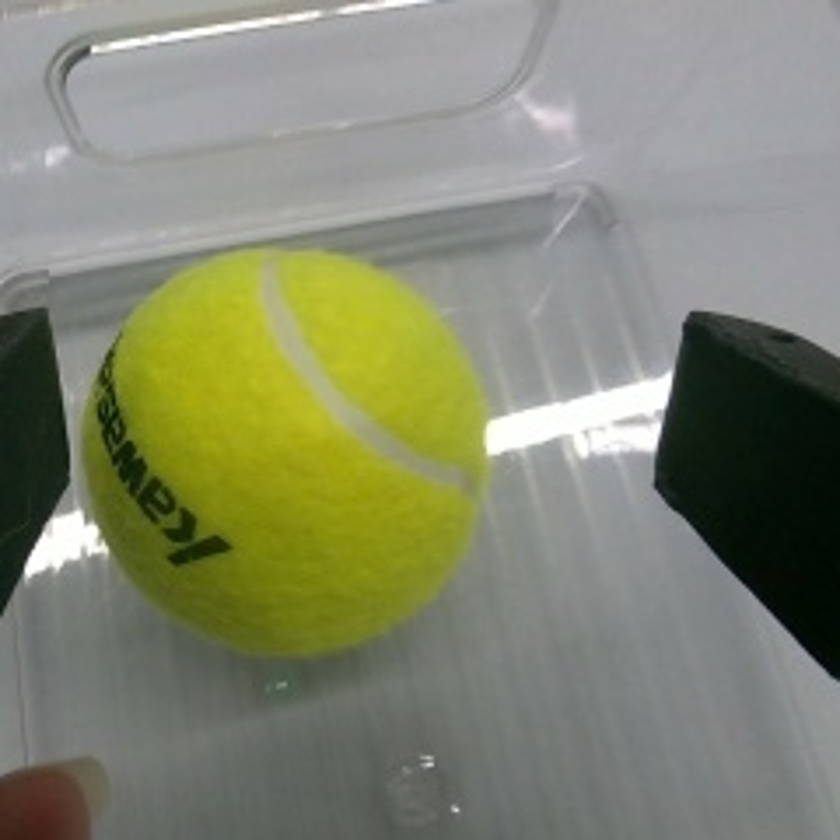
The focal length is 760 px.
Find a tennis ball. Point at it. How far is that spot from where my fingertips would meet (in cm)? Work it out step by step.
Where the fingertips would meet: at (348, 387), depth ≈ 10.8 cm
Tennis ball: at (285, 411), depth ≈ 9.7 cm
Forward = object depth - fingertip depth = 9.7 - 10.8 = -1.1 cm
Right of the fingertips ≈ -0.9 cm
Down from the fingertips ≈ 0.3 cm
Straight-line distance = √(forward² + right² + down²) = √((-1.1)² + (-0.9)² + 0.3²) = 1.5 cm
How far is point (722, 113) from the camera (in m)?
0.195
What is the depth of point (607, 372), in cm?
17.3
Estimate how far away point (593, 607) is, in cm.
15.8
